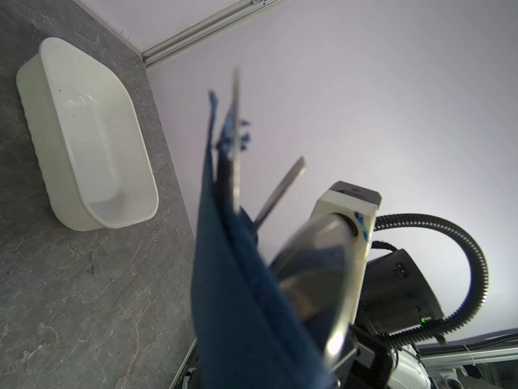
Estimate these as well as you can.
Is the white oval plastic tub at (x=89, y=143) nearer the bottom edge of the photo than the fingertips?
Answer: no
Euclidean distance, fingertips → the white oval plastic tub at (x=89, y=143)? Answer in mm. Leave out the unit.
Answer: 392
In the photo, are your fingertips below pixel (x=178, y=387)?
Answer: no
